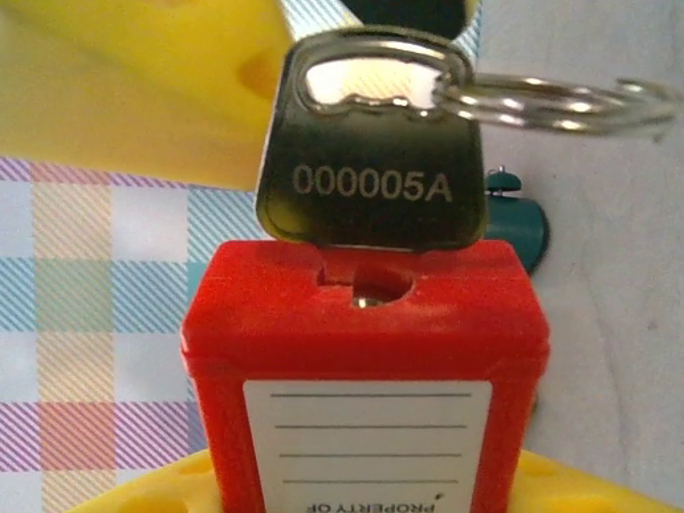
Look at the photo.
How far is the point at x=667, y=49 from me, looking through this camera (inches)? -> 12.0 inches
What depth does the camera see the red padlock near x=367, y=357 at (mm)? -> 53 millimeters
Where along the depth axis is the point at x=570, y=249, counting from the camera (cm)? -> 40.1 centimeters
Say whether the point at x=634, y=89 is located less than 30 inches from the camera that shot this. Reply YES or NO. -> YES
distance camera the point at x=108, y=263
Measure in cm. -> 62.9 centimeters
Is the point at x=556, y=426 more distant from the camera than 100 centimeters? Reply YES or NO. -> NO
